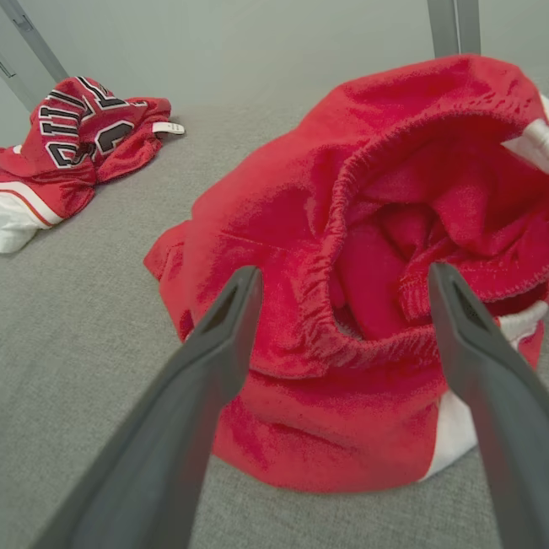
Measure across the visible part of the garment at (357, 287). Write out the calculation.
Real size ≈ 19.0 cm
Opposite edges: (224, 459), (523, 75)
Size in the image = √((523 - 224)² + (459 - 75)²) = 487 px
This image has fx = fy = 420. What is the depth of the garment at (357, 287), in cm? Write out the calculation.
Distance = focal length · real size / size in the image = 420 · 19.0 / 487 = 16.4 cm
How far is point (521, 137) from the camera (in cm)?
13.5
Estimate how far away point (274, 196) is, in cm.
16.0
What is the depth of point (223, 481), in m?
0.18
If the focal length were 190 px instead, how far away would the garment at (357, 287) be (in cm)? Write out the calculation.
Distance = focal length · real size / size in the image = 190 · 19.0 / 487 = 7.4 cm
